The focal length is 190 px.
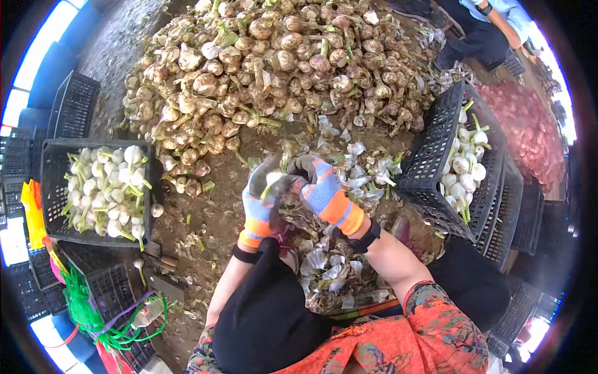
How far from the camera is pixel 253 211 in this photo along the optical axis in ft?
1.113

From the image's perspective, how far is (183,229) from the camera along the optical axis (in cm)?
56.9

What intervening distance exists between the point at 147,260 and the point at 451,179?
3.749 ft

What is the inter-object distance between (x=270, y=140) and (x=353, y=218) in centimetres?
38.2

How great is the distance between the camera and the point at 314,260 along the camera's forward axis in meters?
0.509

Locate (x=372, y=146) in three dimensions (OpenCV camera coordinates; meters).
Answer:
(0.272, -0.131, 0.574)

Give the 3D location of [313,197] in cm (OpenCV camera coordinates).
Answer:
(3.8, 1.8, 29.4)

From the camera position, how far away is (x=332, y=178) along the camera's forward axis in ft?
0.967

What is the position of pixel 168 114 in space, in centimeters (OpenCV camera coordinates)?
(-32.0, -19.1, 40.8)

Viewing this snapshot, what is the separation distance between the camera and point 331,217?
0.296 meters

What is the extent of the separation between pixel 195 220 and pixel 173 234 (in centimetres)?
11.7

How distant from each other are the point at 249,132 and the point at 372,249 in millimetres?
473

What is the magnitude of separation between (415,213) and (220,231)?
2.199 ft

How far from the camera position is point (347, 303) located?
1.571ft

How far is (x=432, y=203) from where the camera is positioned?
1.411ft

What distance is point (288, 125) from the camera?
1.894 ft

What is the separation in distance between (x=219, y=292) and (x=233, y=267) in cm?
6.3

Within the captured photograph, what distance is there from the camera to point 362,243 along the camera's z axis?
12.09 inches
